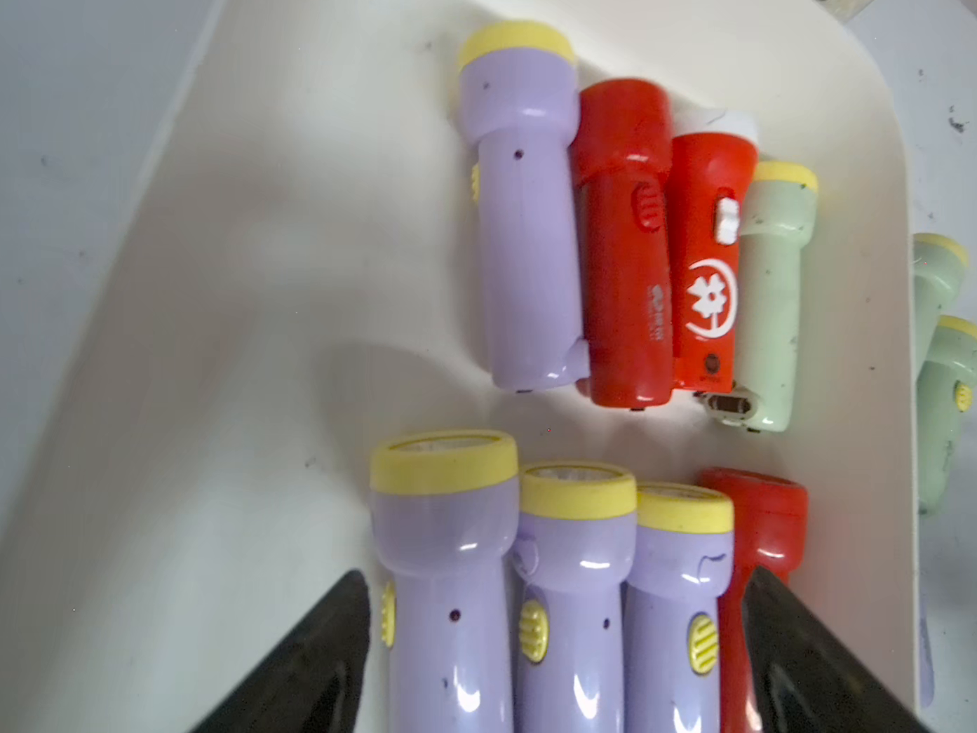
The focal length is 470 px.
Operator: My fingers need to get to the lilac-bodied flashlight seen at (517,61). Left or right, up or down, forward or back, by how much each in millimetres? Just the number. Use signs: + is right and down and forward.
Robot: (-13, -89, 120)
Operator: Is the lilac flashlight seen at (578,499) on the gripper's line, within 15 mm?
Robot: No
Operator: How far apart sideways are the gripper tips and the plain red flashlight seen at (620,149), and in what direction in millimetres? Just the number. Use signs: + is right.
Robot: 26
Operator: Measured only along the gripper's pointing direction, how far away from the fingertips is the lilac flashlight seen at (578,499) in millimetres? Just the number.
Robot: 47
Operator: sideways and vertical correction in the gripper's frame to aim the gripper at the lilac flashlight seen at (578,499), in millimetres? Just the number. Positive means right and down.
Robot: (8, 27)
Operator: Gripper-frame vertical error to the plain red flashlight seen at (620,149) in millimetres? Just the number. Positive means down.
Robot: -61
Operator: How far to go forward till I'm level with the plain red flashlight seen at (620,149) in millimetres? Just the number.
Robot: 129
